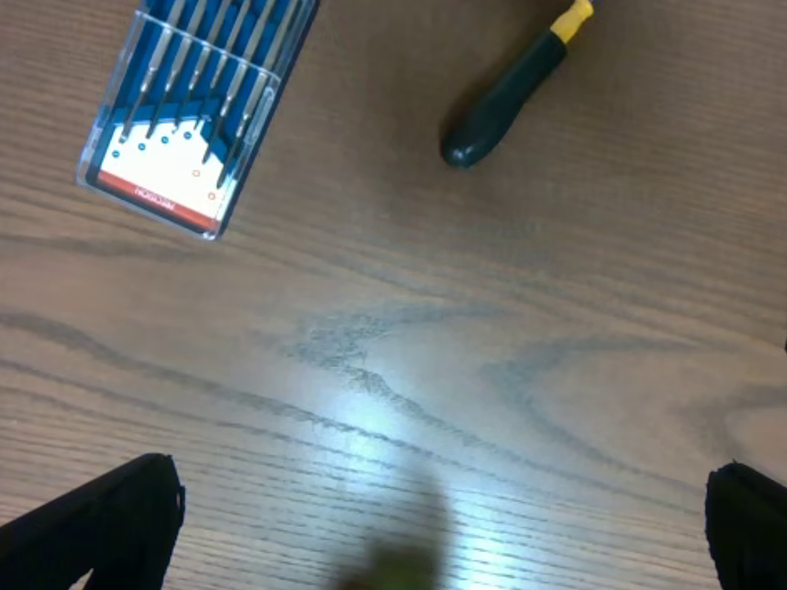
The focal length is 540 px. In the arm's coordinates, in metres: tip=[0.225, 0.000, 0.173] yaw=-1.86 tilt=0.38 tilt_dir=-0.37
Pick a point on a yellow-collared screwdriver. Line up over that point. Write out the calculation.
Yellow-collared screwdriver: at (482, 127)
Going straight down, the gripper lands at: (433, 334)
Error right in the image ≈ 0.021 m
Error up in the image ≈ 0.100 m
Image right, in the arm's axes = (cos(yaw), sin(yaw)) = (cos(-1.86), sin(-1.86)) = (-0.285, -0.958)
Image up, in the arm's axes = (-sin(yaw), cos(yaw)) = (0.958, -0.285)
Move = error right × image right + error up × image up = 0.021 × (-0.285, -0.958) + 0.100 × (0.958, -0.285) = (0.090, -0.049) m
Goal = tip + move = (0.225, 0.000) + (0.090, -0.049) = (0.315, -0.049) m
Distance to move = √(0.090² + (-0.049)²) = 0.102 m
Already lined up (within 0.02 m)? 0.102 ≥ 0.02, so no
